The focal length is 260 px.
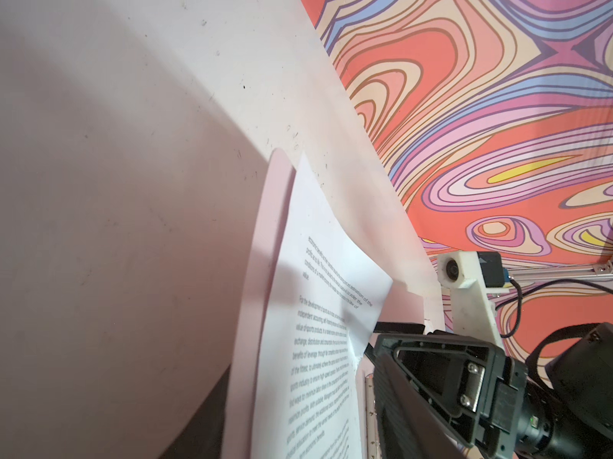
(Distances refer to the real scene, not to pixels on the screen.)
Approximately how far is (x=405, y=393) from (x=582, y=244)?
0.93 meters

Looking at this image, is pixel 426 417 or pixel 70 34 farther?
pixel 70 34

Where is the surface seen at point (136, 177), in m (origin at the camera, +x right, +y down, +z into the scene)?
(-0.080, -0.023, 0.123)

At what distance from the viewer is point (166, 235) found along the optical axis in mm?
130

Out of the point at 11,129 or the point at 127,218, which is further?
the point at 127,218

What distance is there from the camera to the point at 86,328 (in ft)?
0.33

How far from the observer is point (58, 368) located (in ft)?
0.30

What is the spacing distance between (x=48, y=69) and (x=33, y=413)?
0.12 metres

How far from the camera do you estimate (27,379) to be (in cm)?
8.6

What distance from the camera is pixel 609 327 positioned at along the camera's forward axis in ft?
0.64

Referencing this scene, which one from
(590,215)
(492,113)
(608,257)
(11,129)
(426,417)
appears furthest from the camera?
(608,257)

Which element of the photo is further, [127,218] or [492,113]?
[492,113]

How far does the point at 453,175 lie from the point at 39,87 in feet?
2.03

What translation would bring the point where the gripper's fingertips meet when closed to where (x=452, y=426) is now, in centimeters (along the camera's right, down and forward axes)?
(9.8, 7.5, 8.0)

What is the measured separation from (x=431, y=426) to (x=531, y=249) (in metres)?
0.91

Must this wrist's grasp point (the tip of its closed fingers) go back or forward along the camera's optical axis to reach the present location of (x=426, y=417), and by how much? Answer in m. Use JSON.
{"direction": "back", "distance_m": 0.029}

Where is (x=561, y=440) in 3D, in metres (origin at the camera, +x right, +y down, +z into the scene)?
(0.201, 0.156, 0.203)

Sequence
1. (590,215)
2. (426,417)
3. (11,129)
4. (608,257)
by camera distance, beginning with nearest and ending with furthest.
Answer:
(426,417) → (11,129) → (590,215) → (608,257)

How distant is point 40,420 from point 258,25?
26.9 cm

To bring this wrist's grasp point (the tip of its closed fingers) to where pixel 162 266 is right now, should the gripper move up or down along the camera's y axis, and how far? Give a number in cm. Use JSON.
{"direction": "up", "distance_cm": 3.3}

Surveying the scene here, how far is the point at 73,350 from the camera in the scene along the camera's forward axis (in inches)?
3.80

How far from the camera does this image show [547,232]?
25.96 inches

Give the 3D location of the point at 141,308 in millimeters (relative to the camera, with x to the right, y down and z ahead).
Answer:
(-74, 33, 117)

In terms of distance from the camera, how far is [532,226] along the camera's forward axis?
0.65m

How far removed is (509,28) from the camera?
0.34 m

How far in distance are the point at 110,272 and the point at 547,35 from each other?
532 millimetres

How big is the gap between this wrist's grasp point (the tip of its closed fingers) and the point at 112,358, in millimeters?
80
